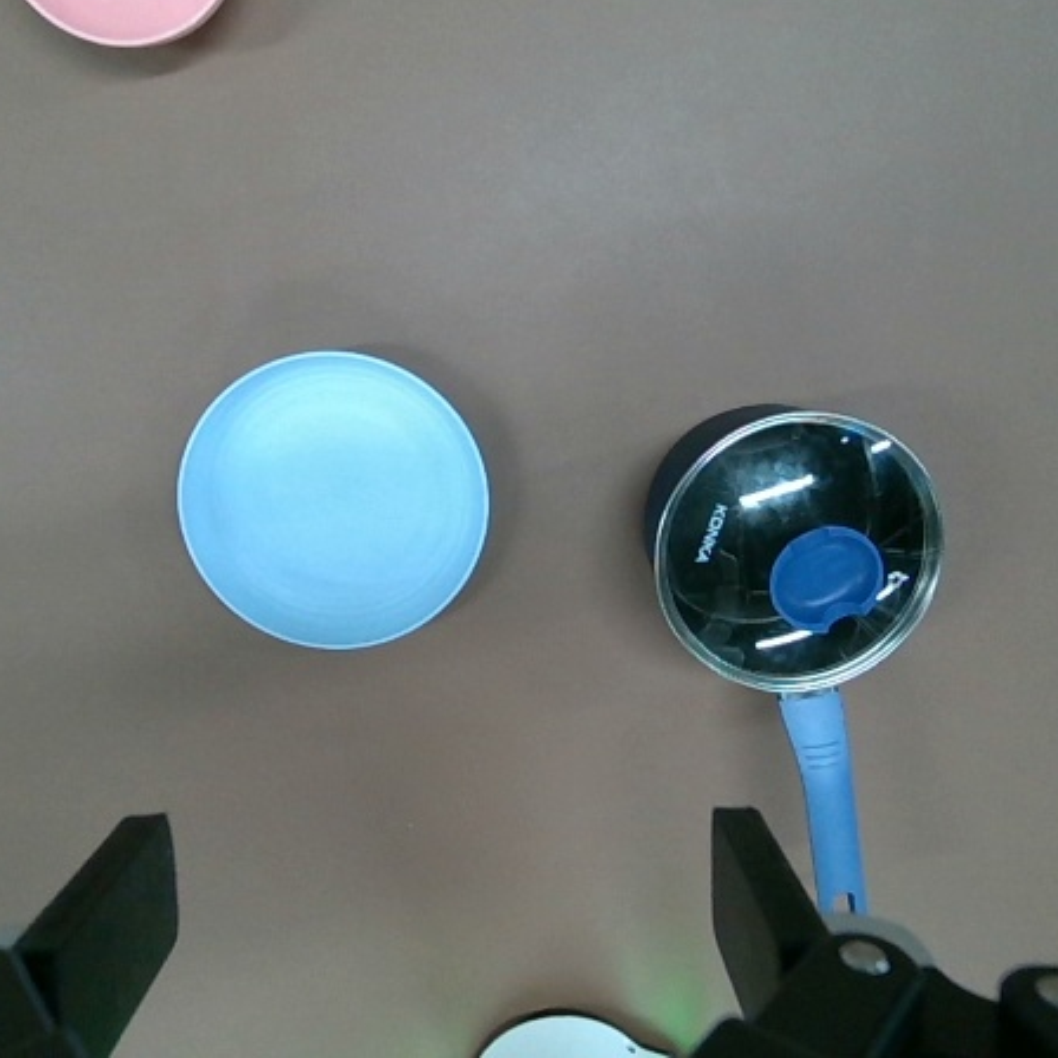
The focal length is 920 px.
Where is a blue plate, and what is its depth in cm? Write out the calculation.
Pixel: (334, 480)
Edges: (178, 500), (487, 500)
Size in the image = 487 - 178 = 309 px
Real size: about 20.1 cm
Depth = focal length * real size / size in the image = 920 * 20.1 / 309 = 59.8 cm
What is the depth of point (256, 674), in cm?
62.9
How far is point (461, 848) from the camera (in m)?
0.653
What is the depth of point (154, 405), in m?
0.599
